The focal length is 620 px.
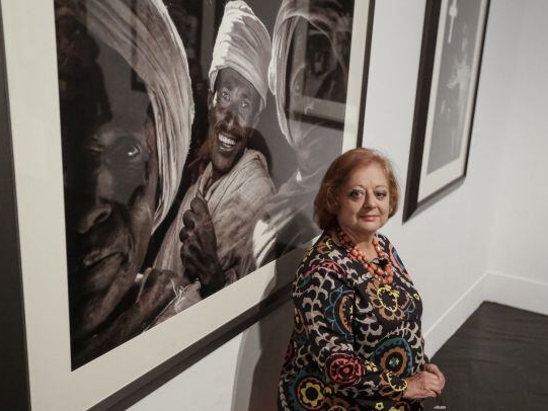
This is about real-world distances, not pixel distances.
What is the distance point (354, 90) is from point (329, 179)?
1.29 ft

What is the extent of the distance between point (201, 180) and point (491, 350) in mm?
2765

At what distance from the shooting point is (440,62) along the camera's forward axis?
8.25ft

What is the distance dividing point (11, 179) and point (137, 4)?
1.24 ft

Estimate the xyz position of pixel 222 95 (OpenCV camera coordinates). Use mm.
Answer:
(-112, -241, 1369)

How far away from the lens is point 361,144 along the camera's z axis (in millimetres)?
2062

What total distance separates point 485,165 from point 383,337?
232cm

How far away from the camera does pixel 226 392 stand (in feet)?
5.43

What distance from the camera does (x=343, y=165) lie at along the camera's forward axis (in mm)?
1635

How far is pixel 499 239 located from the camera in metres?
4.13

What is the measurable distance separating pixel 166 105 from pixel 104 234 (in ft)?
0.89

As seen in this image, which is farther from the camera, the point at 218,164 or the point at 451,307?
the point at 451,307

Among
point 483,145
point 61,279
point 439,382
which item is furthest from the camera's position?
point 483,145

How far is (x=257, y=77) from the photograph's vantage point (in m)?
1.48

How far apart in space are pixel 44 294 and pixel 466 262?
121 inches

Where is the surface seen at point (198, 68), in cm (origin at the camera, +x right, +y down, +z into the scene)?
(-15, -28, 127)

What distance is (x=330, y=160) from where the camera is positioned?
74.9 inches

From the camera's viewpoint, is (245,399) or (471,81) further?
(471,81)

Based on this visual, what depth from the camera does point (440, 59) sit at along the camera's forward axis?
2.51 metres

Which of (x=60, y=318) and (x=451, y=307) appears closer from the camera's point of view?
(x=60, y=318)

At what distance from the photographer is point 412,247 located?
2.75m

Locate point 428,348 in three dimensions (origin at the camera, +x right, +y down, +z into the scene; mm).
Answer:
(849, 786, 3340)

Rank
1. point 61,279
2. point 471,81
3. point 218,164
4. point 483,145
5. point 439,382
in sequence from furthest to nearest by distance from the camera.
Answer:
point 483,145 > point 471,81 > point 439,382 > point 218,164 > point 61,279
